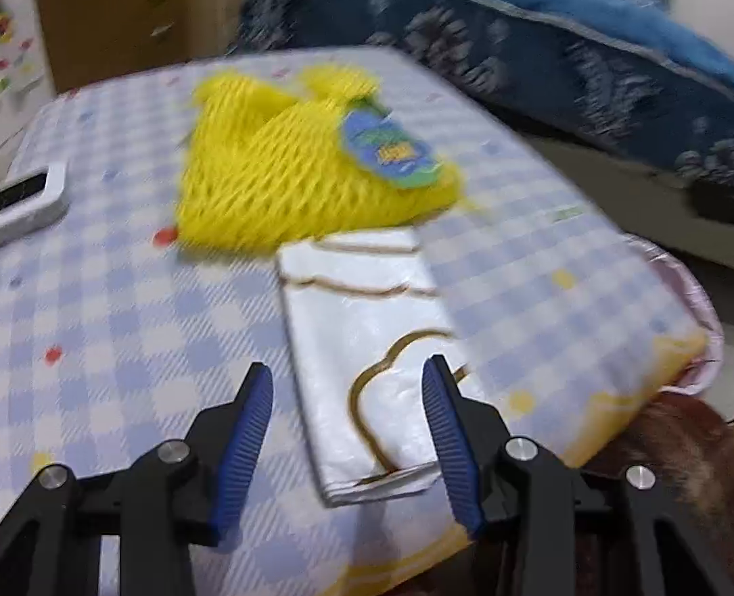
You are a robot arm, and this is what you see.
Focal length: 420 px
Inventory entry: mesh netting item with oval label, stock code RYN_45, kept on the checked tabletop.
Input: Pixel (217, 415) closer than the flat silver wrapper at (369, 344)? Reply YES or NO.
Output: YES.
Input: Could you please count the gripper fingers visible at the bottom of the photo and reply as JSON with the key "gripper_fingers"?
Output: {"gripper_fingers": 2}
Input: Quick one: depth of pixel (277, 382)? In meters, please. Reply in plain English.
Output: Maybe 0.168 meters.
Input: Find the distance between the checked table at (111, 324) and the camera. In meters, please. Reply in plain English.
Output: Estimated at 0.172 meters.
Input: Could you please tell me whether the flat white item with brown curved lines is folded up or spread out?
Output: The flat white item is folded up.
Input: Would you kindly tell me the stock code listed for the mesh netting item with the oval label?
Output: Stock code RYN_45
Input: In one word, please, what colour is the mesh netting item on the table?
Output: Yellow
